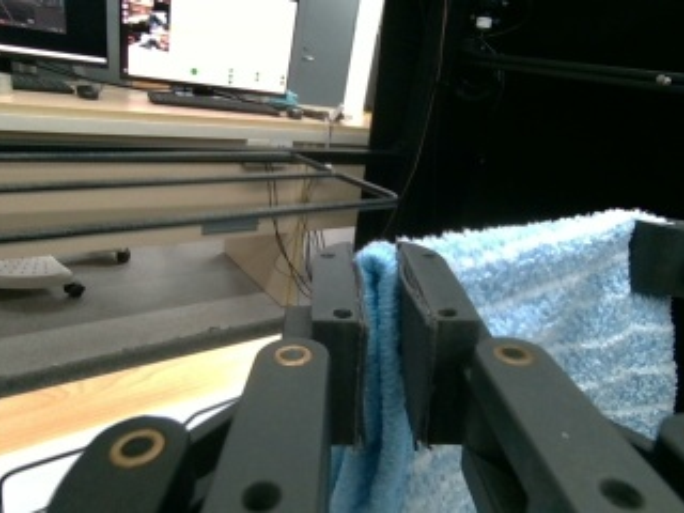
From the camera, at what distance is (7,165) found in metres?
1.14

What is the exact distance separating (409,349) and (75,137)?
4.347ft

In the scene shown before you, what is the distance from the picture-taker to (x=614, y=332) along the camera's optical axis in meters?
0.16

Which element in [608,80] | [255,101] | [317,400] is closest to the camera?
[317,400]

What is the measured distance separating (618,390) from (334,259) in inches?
4.84

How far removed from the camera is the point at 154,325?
5.176 ft

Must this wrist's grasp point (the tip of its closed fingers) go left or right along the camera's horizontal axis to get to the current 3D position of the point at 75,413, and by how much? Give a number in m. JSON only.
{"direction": "left", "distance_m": 0.259}

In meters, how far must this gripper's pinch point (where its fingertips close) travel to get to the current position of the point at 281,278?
1.74

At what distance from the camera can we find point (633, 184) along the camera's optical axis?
45.16 inches

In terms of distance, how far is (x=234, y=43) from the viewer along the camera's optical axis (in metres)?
1.62

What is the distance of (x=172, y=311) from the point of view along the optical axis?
1.69 meters

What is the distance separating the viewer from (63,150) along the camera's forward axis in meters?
0.88

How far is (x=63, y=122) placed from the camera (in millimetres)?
1113

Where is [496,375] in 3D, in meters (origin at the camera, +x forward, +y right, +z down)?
(0.065, 0.021, 0.017)

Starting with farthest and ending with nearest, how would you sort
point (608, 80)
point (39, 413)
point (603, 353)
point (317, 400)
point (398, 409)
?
point (608, 80) → point (39, 413) → point (603, 353) → point (398, 409) → point (317, 400)

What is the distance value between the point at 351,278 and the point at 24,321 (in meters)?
1.74

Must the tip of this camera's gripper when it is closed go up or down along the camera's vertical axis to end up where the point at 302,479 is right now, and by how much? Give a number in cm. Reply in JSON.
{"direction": "down", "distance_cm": 1.7}

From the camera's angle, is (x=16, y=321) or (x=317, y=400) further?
(x=16, y=321)

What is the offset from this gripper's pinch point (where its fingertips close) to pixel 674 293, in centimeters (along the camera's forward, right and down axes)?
(4.4, 10.4, 0.6)

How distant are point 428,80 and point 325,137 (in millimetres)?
414

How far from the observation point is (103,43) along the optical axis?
4.726ft

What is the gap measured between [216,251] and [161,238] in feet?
2.58

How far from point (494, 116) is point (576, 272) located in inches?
55.95

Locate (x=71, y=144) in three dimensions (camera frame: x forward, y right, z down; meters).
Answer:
(0.895, -0.539, -0.224)

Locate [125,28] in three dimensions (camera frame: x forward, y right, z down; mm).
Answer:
(1441, -694, -728)

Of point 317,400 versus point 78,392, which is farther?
point 78,392

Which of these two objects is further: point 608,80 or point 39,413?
point 608,80
